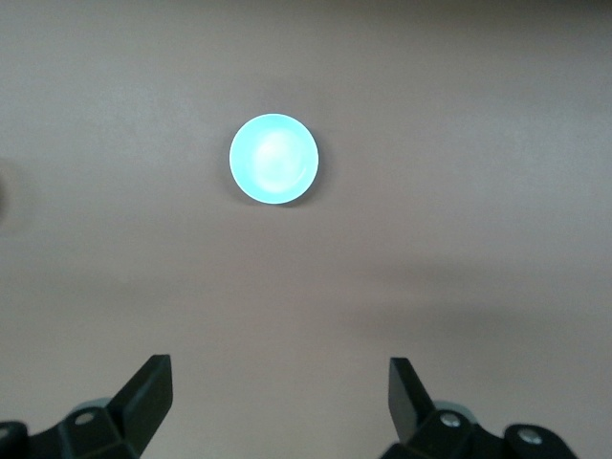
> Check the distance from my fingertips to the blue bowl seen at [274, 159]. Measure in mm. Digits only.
402
